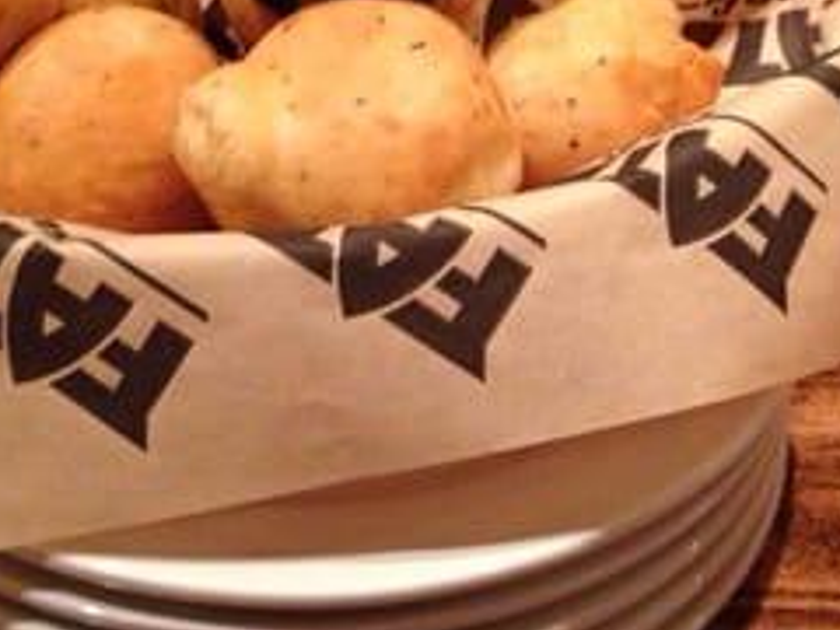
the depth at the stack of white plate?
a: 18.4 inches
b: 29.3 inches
a
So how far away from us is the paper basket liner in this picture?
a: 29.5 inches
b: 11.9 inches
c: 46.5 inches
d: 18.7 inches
d
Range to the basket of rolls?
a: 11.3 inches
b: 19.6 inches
b
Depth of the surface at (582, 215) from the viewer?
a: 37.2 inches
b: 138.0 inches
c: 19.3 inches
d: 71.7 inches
c
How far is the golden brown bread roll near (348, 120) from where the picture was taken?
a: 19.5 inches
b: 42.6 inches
a
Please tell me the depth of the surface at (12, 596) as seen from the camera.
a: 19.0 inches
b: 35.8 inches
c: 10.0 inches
a
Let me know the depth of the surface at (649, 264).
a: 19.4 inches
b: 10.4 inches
a
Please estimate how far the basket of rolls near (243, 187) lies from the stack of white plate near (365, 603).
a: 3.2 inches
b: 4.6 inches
a
